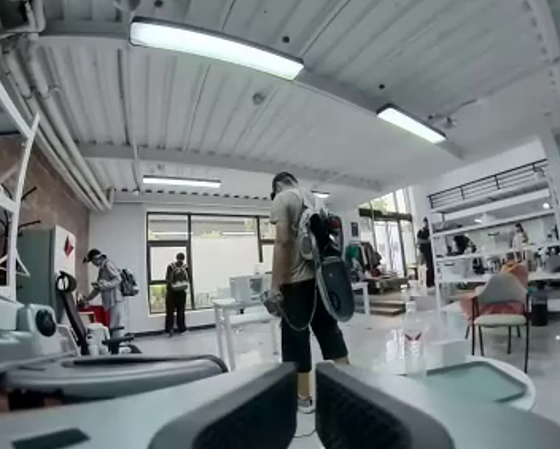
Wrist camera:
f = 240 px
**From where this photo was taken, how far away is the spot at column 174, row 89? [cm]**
roughly 224 cm

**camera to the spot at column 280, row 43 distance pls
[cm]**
roughly 181 cm

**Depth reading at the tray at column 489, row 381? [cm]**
roughly 43 cm

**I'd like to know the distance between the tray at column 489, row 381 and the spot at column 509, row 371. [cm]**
roughly 7 cm

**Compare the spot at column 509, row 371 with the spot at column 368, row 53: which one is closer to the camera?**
the spot at column 509, row 371

